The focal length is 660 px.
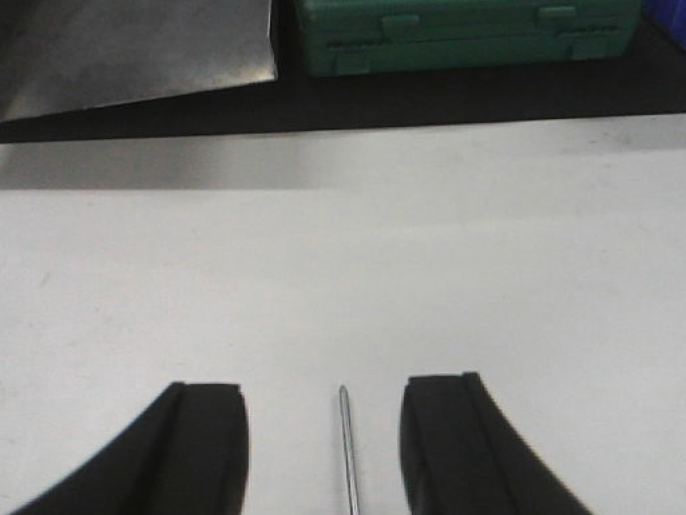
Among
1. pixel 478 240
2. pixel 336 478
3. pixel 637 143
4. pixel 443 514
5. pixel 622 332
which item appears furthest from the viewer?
pixel 637 143

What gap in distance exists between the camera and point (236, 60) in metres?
0.595

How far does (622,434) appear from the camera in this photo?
42.3cm

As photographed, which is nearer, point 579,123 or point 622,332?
point 622,332

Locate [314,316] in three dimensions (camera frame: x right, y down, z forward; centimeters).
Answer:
(-2.1, 4.4, 49.1)

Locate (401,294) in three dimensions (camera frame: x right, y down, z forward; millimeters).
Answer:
(45, 29, 509)

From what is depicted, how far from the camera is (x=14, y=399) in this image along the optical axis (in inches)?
17.06

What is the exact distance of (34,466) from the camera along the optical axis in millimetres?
399

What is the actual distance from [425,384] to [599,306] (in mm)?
437

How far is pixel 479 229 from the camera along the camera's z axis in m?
0.567

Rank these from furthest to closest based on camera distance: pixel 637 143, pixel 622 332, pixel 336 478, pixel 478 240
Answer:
pixel 637 143, pixel 478 240, pixel 622 332, pixel 336 478

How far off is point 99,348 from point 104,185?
0.652ft

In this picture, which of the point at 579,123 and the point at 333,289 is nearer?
the point at 333,289

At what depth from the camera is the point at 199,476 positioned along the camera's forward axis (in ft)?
0.287

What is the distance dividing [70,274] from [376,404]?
0.266 meters

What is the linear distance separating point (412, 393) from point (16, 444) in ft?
1.265

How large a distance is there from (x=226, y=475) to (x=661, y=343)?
45.9 centimetres

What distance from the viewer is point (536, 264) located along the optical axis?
21.13 inches

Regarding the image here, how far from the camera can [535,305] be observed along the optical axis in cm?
50.3

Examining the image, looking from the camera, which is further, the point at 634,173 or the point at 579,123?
the point at 579,123

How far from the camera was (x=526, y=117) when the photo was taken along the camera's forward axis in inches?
27.28

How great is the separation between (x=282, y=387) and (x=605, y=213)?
0.328m

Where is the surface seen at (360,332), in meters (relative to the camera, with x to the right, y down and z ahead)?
(0.012, 0.054, 0.481)
